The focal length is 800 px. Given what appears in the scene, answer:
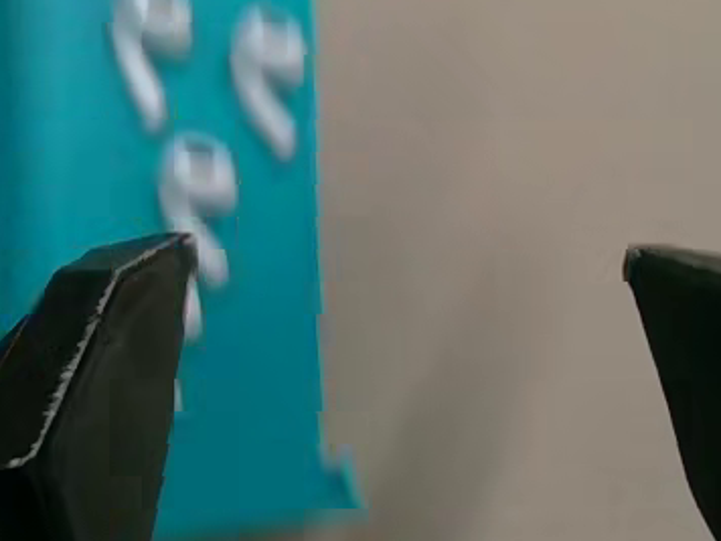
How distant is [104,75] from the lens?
0.171m

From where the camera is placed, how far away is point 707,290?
0.272 feet

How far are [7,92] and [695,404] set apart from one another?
0.142 metres

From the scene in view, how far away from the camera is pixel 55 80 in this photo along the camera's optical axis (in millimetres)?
166

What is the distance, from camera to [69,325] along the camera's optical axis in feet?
0.229

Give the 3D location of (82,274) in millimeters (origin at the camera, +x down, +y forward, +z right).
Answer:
(0, 77, -27)

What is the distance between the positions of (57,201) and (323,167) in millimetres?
68

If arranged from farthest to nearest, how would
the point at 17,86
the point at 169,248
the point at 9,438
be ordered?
the point at 17,86 > the point at 169,248 > the point at 9,438

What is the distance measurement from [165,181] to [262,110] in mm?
29

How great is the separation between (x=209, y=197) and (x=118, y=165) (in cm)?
2.1

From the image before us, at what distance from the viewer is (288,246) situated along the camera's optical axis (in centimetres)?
18.9

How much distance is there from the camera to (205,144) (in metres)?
0.181

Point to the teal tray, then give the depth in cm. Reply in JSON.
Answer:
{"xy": [69, 213], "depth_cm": 16.7}

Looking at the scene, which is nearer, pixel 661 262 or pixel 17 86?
pixel 661 262

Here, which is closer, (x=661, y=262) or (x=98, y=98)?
(x=661, y=262)

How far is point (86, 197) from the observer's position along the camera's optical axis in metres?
0.168

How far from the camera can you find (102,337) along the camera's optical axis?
6.9cm

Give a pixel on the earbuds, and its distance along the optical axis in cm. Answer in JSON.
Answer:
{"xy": [156, 9], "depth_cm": 17.6}

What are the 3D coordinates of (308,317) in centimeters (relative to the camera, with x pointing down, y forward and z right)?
(1.1, 18.9, -1.2)
